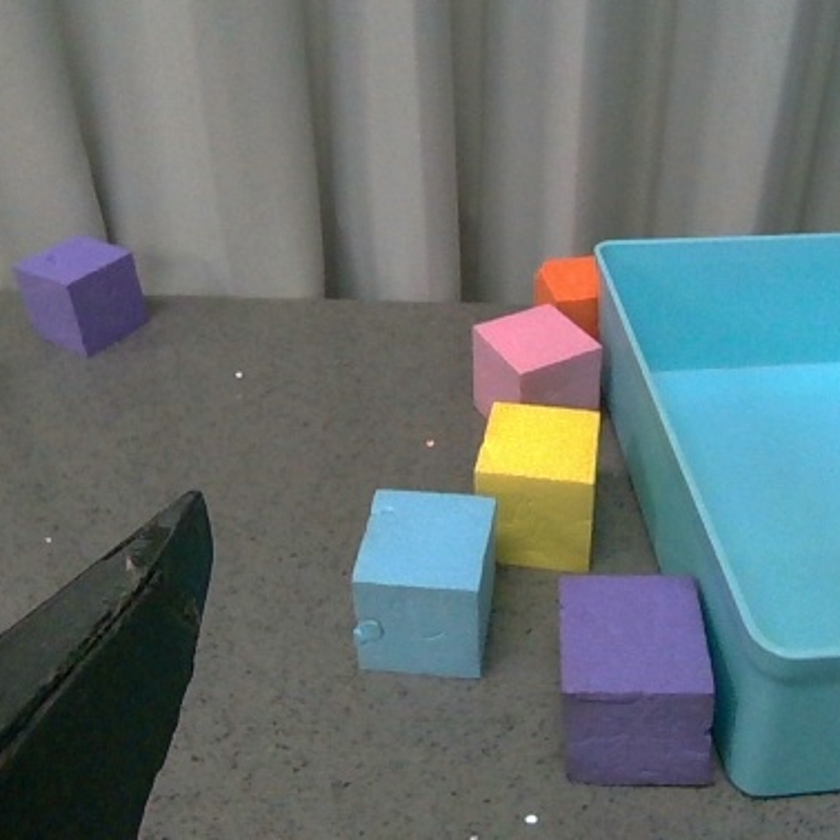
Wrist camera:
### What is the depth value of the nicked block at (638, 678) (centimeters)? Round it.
Somewhere near 33 centimeters.

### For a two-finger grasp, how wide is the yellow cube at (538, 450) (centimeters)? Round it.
I'd estimate 6 centimeters.

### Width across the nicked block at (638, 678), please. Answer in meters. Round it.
I'd say 0.06 meters.

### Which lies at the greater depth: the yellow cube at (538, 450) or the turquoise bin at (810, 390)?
It's the turquoise bin.

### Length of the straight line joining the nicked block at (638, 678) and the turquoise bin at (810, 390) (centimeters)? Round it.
Close to 32 centimeters.

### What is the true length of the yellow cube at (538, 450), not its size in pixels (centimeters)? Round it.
Best guess, 8 centimeters.

